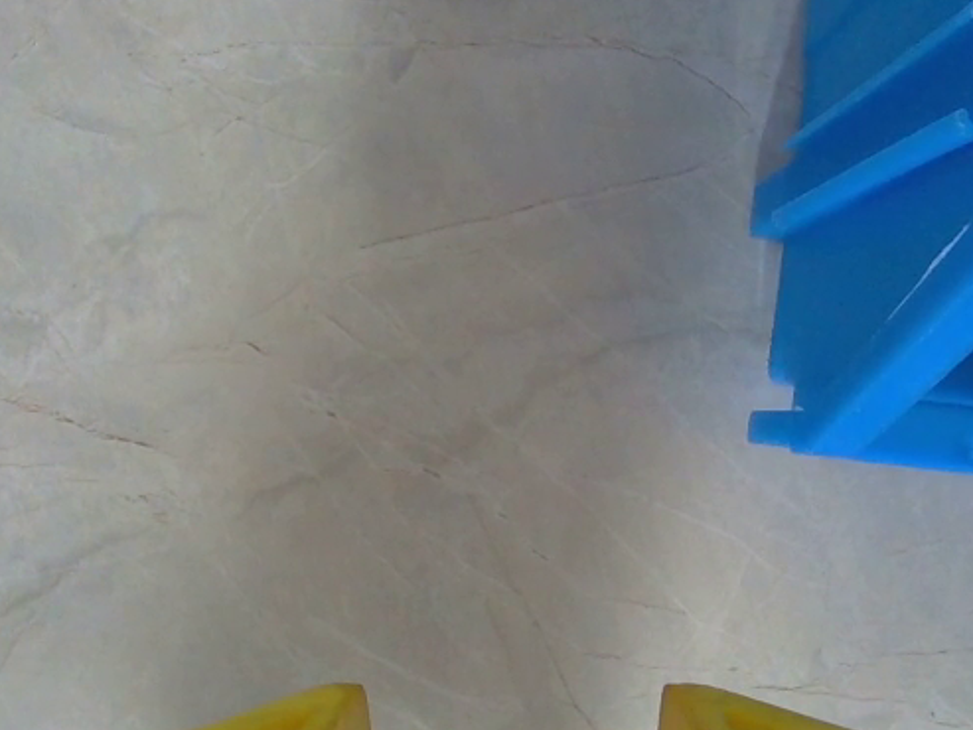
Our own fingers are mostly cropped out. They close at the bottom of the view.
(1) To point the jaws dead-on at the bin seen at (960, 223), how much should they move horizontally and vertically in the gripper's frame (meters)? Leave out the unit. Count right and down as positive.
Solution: (0.075, -0.048)
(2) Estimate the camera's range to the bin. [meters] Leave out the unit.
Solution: 0.129
